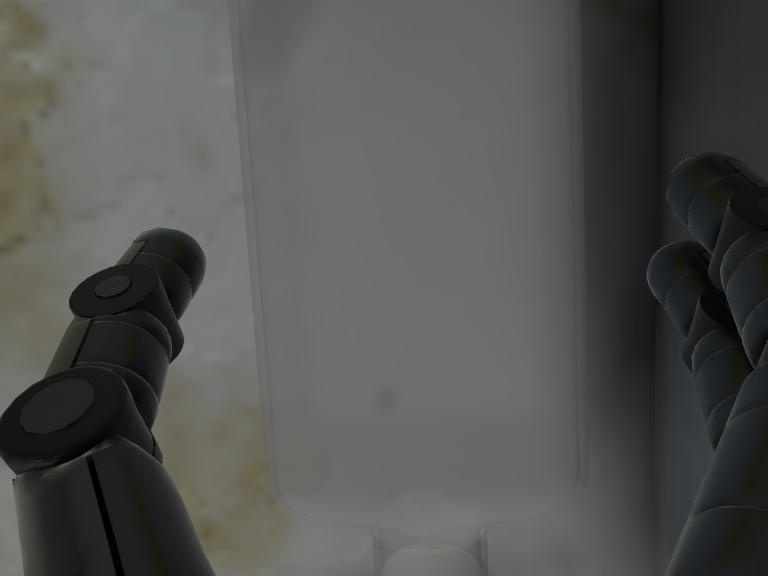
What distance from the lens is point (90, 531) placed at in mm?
64

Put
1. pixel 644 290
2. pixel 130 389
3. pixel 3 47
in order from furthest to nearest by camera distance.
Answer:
pixel 644 290 → pixel 3 47 → pixel 130 389

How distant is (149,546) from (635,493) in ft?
0.584

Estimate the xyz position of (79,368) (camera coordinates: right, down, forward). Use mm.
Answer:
(-45, 12, 86)

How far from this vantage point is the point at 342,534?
181 mm

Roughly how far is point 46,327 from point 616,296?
0.169 m

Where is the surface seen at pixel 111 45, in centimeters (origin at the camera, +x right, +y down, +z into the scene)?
(-7.2, -6.4, 15.3)

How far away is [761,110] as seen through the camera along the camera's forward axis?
0.141 metres

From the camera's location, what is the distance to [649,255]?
186mm

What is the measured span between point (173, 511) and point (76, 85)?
0.128 metres

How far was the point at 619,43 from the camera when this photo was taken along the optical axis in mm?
175

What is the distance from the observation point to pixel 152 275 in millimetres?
105

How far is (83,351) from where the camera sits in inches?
3.50

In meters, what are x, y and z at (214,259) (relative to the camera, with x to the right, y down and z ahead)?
(-0.048, -0.008, 0.165)

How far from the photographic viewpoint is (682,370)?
0.178 metres

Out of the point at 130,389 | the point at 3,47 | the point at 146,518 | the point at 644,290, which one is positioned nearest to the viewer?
the point at 146,518

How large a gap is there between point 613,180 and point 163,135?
134 mm

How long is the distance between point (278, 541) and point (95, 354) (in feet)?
0.372

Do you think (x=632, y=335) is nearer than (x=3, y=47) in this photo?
No

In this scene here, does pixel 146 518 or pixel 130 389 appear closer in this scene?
pixel 146 518

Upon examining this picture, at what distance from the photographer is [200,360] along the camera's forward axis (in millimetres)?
168

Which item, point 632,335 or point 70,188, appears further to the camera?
point 632,335

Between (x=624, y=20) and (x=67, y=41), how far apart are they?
0.516ft
